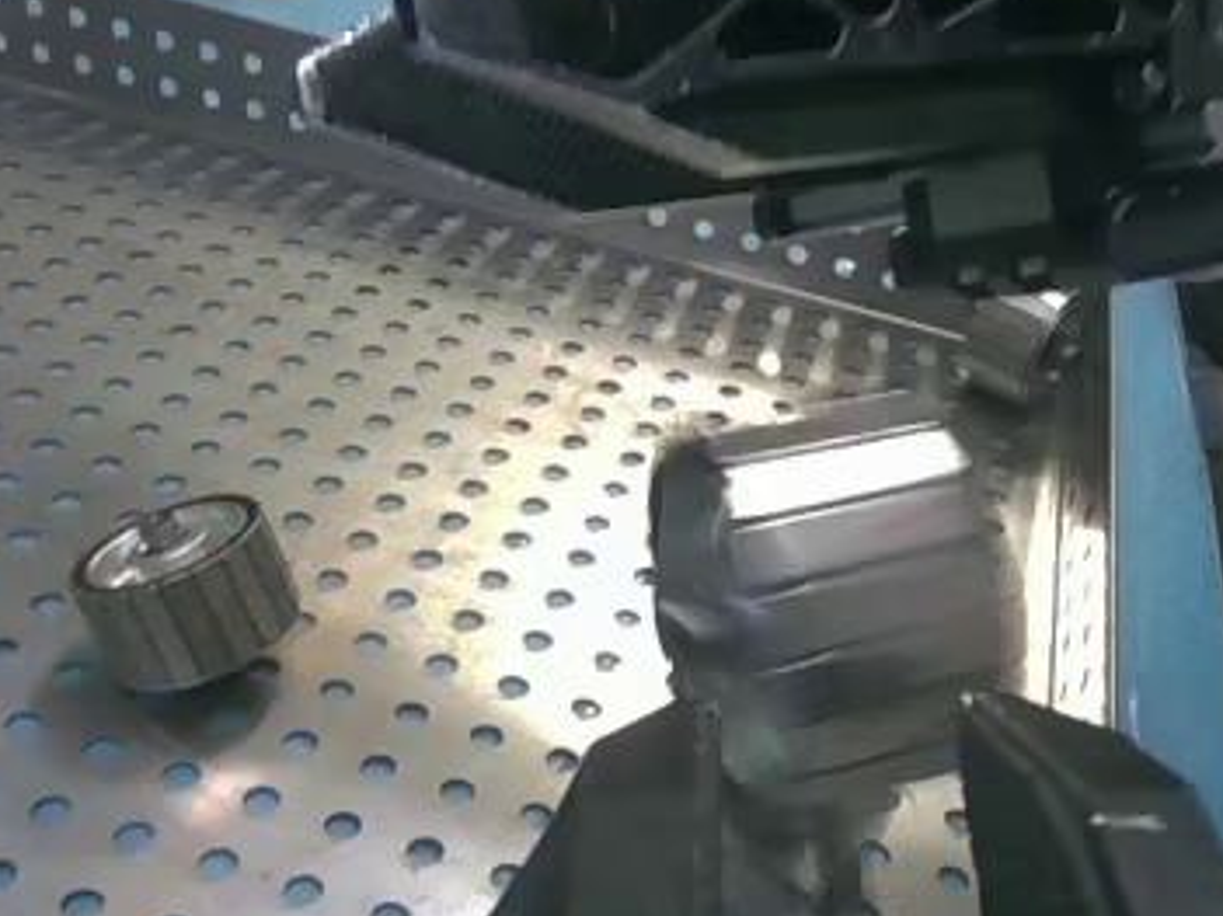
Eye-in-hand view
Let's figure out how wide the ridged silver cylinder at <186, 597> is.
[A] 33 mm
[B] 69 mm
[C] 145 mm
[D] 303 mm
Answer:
[A] 33 mm
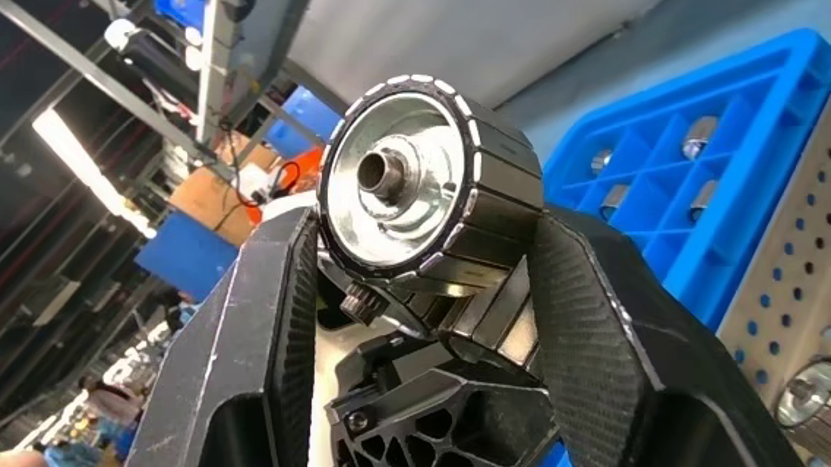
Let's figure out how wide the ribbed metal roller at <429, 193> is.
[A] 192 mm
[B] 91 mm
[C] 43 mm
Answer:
[C] 43 mm
